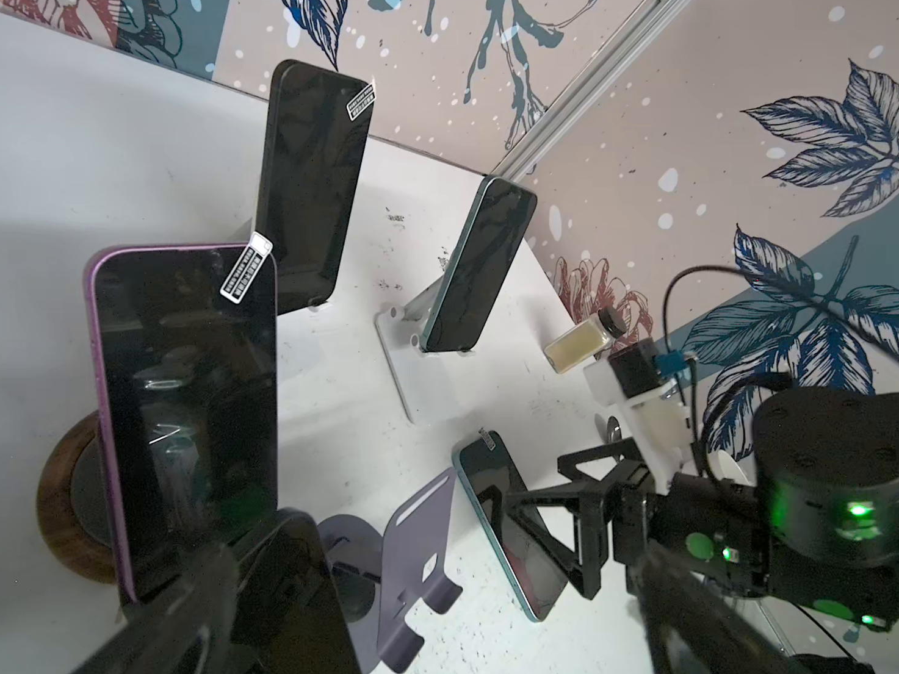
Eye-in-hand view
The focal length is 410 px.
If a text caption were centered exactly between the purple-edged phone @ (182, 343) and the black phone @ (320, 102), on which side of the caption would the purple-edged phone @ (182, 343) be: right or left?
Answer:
left
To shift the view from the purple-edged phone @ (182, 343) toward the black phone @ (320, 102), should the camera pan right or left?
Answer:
right
